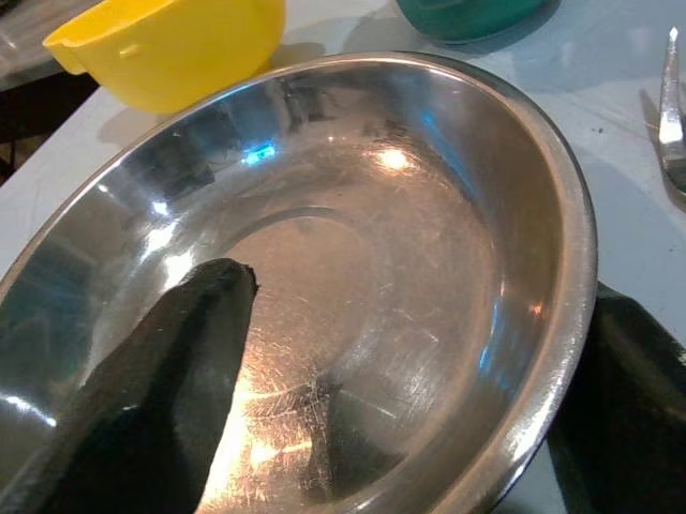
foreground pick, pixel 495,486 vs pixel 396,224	Pixel 495,486.
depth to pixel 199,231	0.185 m.
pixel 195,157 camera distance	0.187 m.
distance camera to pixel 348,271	0.145 m.
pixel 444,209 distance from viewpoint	0.142 m.
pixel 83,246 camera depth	0.177 m.
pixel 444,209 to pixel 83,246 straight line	0.144 m.
